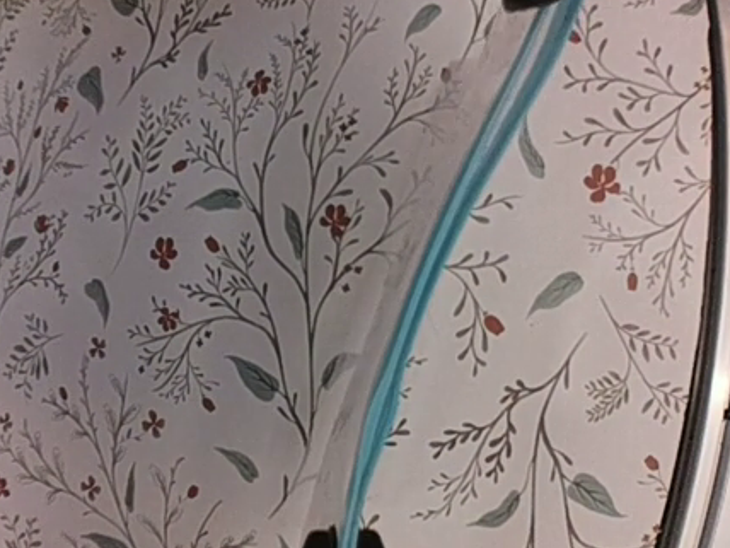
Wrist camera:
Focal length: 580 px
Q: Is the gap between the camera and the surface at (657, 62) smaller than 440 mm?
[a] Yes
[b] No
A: [a]
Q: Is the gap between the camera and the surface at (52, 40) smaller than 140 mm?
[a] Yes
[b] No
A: [b]
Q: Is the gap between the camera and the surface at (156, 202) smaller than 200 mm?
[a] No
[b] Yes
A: [a]
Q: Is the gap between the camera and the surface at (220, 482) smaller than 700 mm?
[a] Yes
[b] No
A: [a]
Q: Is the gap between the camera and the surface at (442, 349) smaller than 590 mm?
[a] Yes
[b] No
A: [a]
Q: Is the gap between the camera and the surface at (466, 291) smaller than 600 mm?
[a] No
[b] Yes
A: [b]
